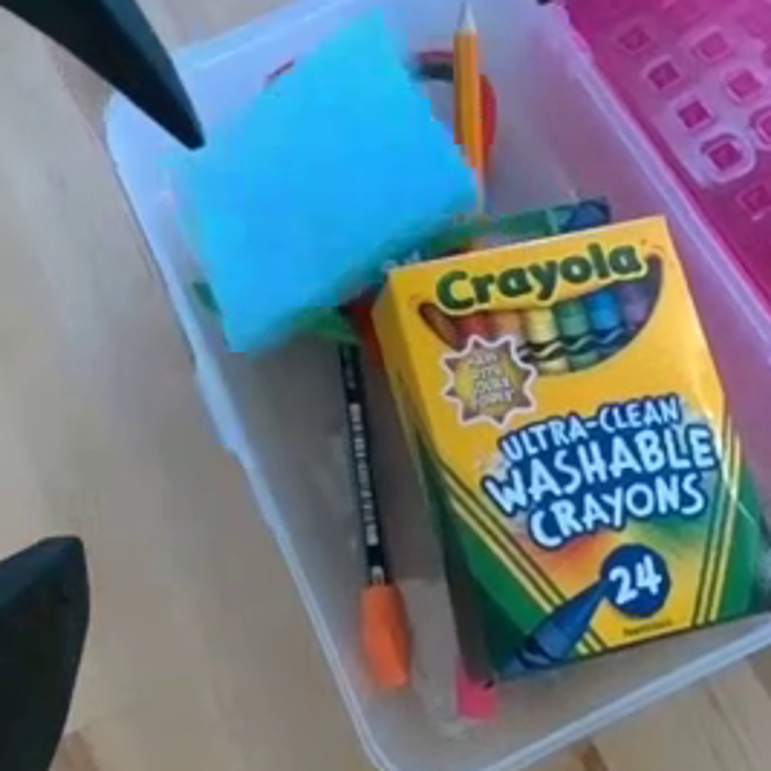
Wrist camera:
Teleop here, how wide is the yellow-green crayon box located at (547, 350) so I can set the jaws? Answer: 7.3 centimetres
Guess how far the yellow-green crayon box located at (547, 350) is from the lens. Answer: 21.8 centimetres
